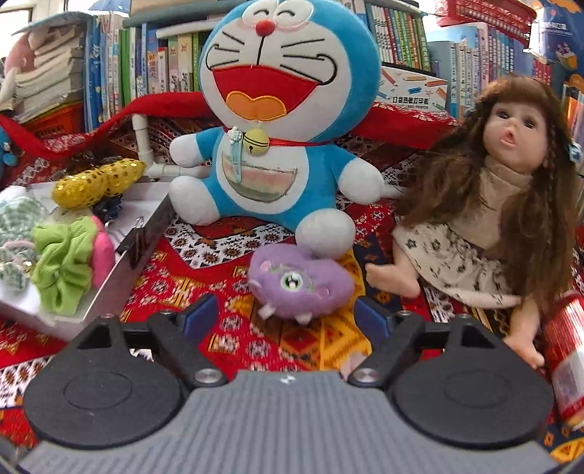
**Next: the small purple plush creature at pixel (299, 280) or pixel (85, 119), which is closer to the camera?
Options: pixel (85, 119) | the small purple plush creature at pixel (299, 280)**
the small purple plush creature at pixel (299, 280)

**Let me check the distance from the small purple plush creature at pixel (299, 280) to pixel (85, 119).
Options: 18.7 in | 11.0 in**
18.7 in

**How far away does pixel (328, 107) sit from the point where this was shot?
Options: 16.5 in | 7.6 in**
7.6 in

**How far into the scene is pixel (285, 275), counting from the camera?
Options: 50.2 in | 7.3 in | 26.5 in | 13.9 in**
7.3 in

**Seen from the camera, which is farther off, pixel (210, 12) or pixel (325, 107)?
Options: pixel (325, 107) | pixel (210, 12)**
pixel (210, 12)

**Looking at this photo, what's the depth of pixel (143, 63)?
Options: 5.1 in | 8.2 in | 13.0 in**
13.0 in

